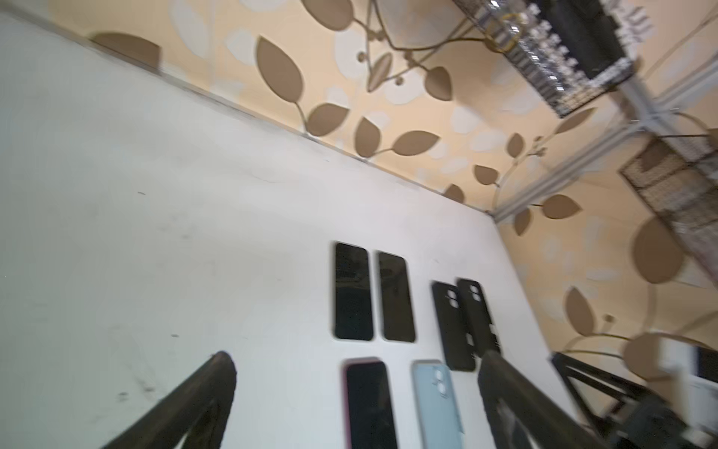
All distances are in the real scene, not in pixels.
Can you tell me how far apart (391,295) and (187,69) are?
1.744 feet

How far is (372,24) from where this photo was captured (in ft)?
1.40

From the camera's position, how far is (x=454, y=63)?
48.4 cm

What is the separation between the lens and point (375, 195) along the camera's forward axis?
566 millimetres

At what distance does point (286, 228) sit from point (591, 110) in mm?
731

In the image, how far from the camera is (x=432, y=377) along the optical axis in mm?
403

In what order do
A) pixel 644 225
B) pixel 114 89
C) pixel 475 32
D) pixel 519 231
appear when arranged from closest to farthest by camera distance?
pixel 114 89, pixel 475 32, pixel 644 225, pixel 519 231

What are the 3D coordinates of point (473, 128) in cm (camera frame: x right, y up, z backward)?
(27.8, 21.5, -60.1)

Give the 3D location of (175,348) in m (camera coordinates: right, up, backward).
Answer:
(-0.192, -0.121, -0.262)

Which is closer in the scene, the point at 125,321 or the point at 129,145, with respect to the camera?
the point at 125,321

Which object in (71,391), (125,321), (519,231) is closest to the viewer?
(71,391)

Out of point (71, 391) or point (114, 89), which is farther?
point (114, 89)

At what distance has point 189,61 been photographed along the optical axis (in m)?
0.45

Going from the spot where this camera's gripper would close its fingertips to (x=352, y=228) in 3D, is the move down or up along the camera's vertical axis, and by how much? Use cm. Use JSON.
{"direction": "up", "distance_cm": 4.4}

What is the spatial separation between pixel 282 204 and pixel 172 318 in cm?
21.2

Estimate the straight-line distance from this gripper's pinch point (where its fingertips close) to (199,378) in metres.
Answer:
0.05

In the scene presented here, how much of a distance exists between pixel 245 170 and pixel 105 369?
0.937 feet

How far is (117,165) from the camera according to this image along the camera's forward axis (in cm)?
32.3

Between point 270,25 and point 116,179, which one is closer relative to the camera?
point 116,179

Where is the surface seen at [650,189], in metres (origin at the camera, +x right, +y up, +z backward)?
(0.599, 0.068, -0.513)

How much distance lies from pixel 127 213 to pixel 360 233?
13.30 inches

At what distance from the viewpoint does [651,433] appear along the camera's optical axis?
0.786 feet

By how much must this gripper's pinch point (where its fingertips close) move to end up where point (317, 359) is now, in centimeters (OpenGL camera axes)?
(-5.3, -11.4, -23.4)

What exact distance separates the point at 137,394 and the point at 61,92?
378mm

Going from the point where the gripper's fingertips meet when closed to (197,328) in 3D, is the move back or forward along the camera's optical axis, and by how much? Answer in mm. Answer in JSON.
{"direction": "forward", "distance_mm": 186}

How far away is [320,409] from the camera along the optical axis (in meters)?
0.30

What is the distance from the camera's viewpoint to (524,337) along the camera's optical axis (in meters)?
0.58
